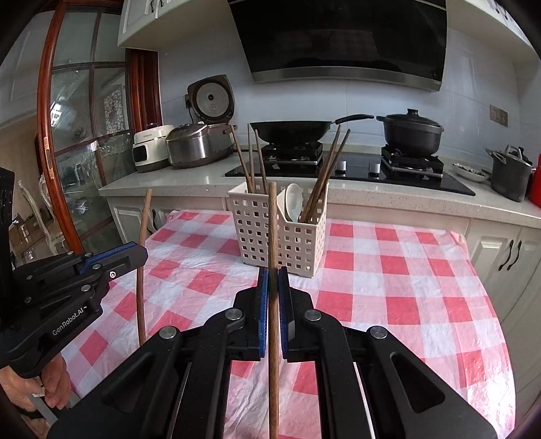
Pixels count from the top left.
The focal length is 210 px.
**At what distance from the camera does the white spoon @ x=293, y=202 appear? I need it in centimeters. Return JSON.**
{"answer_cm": 36.7}

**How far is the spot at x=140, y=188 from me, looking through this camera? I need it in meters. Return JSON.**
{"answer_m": 0.697}

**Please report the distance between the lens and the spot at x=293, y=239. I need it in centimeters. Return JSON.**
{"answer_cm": 32.7}

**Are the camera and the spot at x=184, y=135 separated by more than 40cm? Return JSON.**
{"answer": true}

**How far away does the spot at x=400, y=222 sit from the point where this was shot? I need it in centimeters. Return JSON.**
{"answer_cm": 47.3}

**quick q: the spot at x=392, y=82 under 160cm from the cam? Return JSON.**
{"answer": true}

